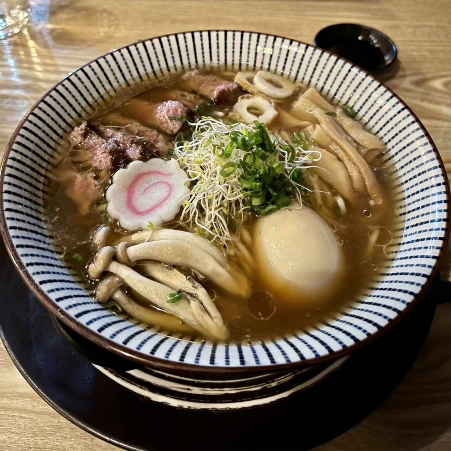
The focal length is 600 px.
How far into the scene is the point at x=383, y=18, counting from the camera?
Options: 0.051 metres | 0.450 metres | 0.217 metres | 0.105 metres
0.450 metres
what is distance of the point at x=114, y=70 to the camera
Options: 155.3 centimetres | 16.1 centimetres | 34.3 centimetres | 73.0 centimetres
34.3 centimetres
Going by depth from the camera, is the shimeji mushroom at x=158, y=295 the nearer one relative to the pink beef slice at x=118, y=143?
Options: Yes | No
Yes
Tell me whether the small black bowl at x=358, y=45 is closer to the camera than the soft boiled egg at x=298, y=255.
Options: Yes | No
No
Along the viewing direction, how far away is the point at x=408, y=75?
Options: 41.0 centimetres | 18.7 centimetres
41.0 centimetres
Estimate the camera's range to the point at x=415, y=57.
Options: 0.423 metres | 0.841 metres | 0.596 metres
0.423 metres
